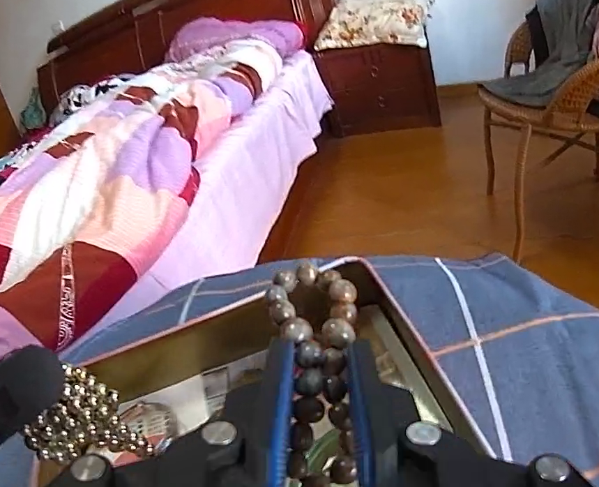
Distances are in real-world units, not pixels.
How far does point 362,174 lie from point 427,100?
0.531 m

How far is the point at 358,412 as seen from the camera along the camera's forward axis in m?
0.088

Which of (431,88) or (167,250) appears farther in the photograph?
(431,88)

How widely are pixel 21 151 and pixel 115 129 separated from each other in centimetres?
129.6

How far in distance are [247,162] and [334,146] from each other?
953mm

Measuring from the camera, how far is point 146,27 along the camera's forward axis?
6.911ft

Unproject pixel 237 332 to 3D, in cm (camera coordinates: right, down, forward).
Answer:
(-3.5, 5.0, 23.5)

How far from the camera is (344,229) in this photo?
146.8cm

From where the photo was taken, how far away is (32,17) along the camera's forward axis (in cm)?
234.2

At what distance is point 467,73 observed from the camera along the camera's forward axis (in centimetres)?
206.1

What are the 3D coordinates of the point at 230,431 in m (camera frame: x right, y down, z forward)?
(-0.014, 0.037, 0.078)

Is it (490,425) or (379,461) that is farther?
(490,425)

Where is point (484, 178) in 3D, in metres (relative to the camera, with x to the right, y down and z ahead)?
(0.682, -0.241, 1.462)

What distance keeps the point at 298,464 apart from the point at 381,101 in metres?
1.988

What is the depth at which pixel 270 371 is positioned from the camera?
10.1cm

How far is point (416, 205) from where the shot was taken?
4.770 ft

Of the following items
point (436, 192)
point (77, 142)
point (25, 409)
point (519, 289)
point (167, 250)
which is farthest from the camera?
point (436, 192)

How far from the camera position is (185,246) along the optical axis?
84.9cm

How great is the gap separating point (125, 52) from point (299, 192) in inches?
56.75

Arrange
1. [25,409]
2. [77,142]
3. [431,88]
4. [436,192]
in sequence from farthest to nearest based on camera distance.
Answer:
1. [431,88]
2. [436,192]
3. [77,142]
4. [25,409]

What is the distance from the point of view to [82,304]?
56.1 centimetres

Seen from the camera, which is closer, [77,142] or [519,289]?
[519,289]

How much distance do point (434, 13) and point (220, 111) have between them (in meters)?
1.456
